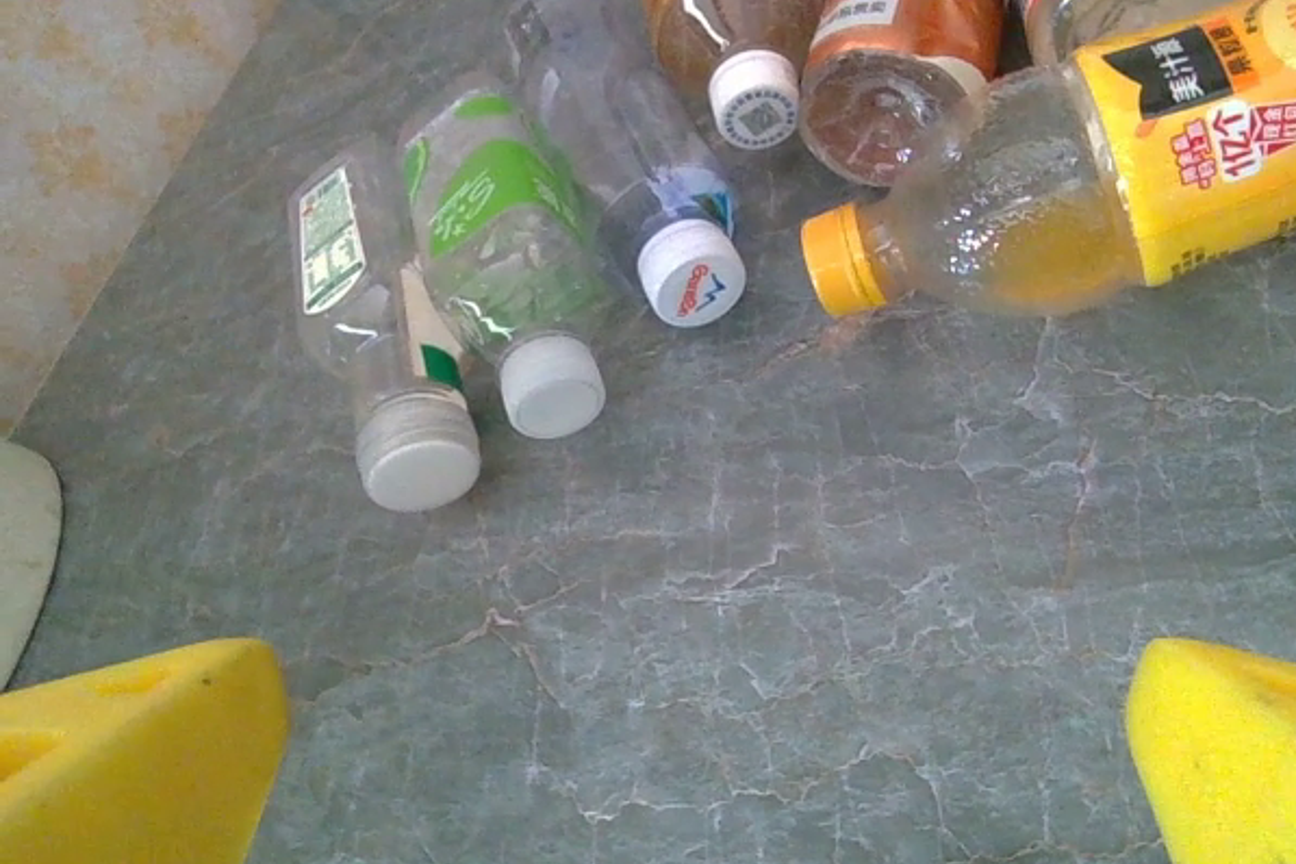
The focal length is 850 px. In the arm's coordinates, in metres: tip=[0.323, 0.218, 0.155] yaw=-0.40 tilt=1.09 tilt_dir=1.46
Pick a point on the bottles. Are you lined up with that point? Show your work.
Bottles: pixel (1173, 150)
Spot straight below the gripper: (990, 787)
Gap right in the picture ≈ 0.074 m
Gap up in the picture ≈ 0.118 m
Picture right, in the arm's axes = (cos(yaw), sin(yaw)) = (cos(-0.40), sin(-0.40)) = (0.921, -0.389)
Picture up, in the arm's axes = (-sin(yaw), cos(yaw)) = (0.389, 0.921)
Move = gap right · picture right + gap up · picture up = 0.074 · (0.921, -0.389) + 0.118 · (0.389, 0.921) = (0.114, 0.080) m
New position = tip + move = (0.323, 0.218) + (0.114, 0.080) = (0.437, 0.298) m
Length of the move = √(0.114² + 0.080²) = 0.139 m
Lined up (within 0.02 m)? 0.139 ≥ 0.02, so no
